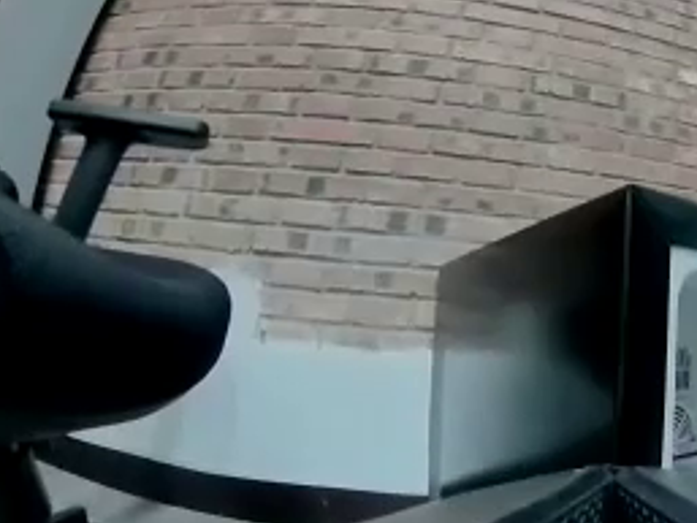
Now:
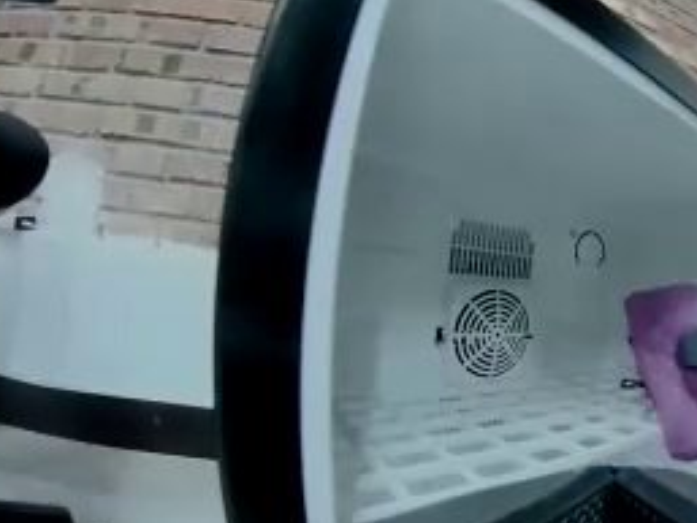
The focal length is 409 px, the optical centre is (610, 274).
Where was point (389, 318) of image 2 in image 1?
hidden
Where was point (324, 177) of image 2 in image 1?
[664, 454]
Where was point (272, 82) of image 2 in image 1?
moved
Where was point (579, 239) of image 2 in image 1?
out of view
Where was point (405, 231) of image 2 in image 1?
hidden
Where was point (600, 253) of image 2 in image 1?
out of view
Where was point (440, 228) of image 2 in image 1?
hidden
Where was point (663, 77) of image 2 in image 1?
out of view
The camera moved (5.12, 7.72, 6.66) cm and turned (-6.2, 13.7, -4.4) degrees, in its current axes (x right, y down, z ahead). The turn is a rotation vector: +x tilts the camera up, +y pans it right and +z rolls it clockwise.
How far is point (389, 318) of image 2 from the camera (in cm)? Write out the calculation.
Match in image 1: hidden, so can't triangulate
Depth by eye ≈ 29.8 cm
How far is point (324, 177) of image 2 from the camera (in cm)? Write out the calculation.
Match in image 1: (664, 454)
Lens distortion: too large to triangulate
Depth by eye ≈ 9.0 cm
